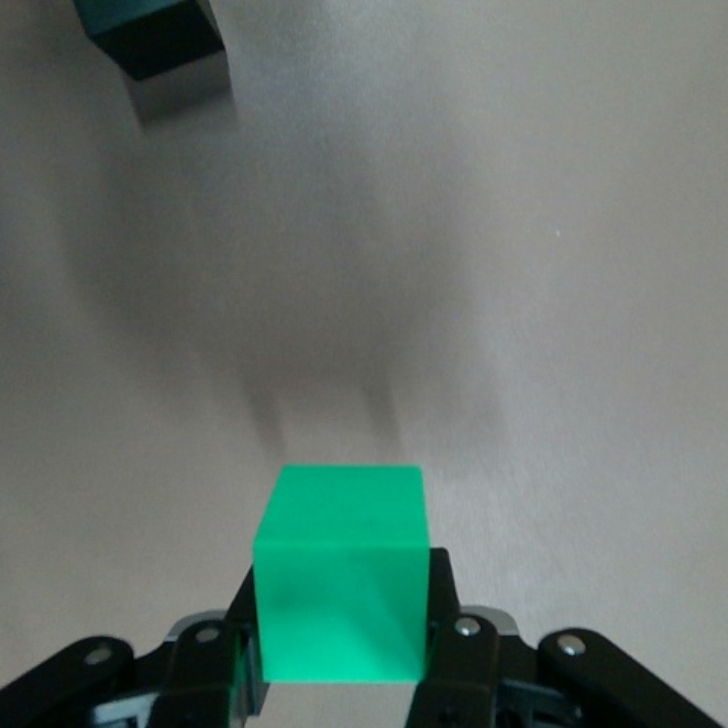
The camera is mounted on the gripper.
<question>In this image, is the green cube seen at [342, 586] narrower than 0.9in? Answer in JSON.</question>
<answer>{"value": false}</answer>
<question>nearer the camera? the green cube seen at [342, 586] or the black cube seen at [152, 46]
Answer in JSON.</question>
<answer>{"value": "green cube"}</answer>
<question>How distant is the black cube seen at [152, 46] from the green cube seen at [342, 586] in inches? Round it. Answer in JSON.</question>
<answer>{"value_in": 7}</answer>
